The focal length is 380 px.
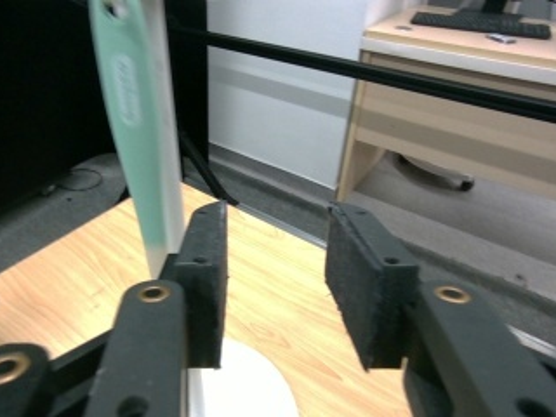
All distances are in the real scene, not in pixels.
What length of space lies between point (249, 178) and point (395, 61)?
86.2 cm

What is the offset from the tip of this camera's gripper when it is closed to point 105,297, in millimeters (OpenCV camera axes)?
(-243, 118, 398)

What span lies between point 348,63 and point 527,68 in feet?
1.599

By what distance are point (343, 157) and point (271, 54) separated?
1.992 ft

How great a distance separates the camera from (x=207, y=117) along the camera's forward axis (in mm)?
1867

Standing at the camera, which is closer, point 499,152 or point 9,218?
point 499,152

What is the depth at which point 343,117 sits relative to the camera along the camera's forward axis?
149.9cm

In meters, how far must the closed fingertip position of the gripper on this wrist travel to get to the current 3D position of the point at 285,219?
1.530

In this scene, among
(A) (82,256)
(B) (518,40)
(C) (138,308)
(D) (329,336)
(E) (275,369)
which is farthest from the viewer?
(B) (518,40)

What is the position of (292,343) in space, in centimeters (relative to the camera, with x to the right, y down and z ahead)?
(1.8, 17.1, 48.2)

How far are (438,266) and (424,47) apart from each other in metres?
0.769

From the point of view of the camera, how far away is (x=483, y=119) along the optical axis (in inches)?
50.25

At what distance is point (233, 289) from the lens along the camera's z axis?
0.543 meters

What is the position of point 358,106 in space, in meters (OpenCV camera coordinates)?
(0.304, -0.388, 1.470)

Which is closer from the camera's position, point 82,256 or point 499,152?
point 82,256

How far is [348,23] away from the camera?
4.256ft

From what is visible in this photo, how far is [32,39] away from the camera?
1285 millimetres

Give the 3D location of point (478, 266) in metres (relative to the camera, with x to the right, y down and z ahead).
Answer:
(0.742, 0.217, 1.466)

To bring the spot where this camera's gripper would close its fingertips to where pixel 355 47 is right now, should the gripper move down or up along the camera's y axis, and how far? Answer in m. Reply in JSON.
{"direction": "up", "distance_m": 0.564}

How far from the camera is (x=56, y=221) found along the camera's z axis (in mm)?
1557

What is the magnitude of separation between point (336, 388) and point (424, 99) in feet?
3.782

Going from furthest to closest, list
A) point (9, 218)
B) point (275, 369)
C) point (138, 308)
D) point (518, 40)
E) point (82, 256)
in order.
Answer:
point (9, 218) > point (518, 40) > point (82, 256) > point (275, 369) > point (138, 308)

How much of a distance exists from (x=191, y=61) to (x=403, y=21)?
2.826ft

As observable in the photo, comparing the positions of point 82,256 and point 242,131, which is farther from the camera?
point 242,131

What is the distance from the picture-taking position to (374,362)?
0.082 m

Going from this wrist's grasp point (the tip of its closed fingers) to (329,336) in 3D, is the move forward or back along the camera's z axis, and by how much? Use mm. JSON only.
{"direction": "forward", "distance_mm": 383}

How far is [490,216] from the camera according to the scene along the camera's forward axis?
67.78 inches
